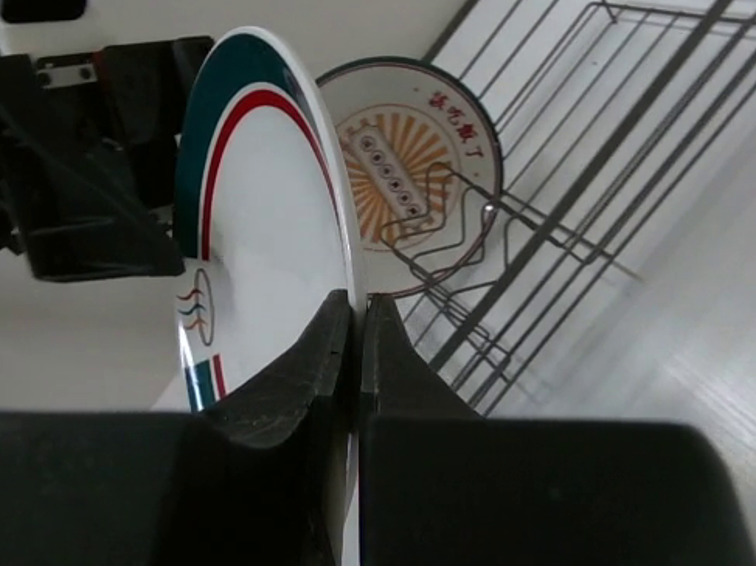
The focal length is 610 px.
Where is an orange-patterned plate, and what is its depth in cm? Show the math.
Position in the image: (419, 138)
Opposite edges: (395, 58), (448, 275)
Size in pixels = √((448 - 395)² + (275 - 58)²) = 223 px
True size ≈ 18.8 cm
Depth = focal length · true size / size in pixels = 610 · 18.8 / 223 = 51.4 cm
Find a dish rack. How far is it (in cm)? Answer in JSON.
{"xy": [618, 37], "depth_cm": 54.4}
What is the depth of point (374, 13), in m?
0.750
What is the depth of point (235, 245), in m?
0.240
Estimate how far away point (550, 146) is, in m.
0.536
